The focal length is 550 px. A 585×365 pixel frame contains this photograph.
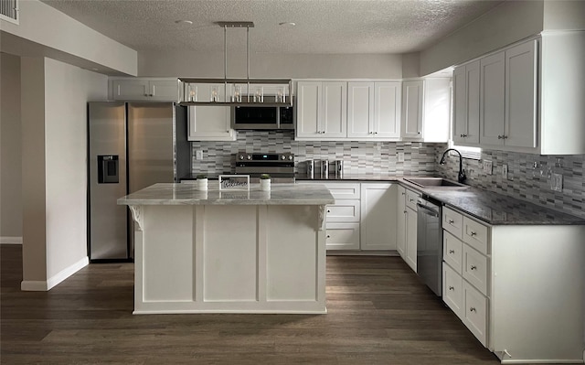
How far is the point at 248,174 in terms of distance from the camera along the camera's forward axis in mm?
6742

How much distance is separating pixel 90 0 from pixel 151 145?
2.20 m

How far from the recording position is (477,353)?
3562 mm

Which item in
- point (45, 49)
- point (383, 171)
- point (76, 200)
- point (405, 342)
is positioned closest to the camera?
point (405, 342)

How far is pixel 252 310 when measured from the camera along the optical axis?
4.39 metres

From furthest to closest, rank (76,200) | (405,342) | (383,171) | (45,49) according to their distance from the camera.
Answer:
(383,171) > (76,200) > (45,49) > (405,342)

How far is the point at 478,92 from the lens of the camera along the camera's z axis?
14.9ft

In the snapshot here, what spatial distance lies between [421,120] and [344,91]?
0.98m

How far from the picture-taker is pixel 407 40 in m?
5.68

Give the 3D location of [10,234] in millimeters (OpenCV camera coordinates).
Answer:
(-3649, 674, 7109)

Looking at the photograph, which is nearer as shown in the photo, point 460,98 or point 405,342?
point 405,342

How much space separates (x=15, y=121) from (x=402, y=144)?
4.93 metres

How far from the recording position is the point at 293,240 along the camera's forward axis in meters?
4.38

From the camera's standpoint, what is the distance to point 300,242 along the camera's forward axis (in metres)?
4.39

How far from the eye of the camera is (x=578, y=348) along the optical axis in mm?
3416

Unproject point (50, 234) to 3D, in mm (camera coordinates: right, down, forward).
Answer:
(-2274, 490, 5168)

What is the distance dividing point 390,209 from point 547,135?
118 inches

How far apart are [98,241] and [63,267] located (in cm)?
69

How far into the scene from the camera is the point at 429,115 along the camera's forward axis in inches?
252

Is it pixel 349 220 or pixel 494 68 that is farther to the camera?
pixel 349 220

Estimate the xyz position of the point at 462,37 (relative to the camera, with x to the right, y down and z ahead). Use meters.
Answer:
(1.54, -1.32, 4.98)

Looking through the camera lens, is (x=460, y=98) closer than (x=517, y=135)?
No

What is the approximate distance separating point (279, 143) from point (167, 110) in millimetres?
1566
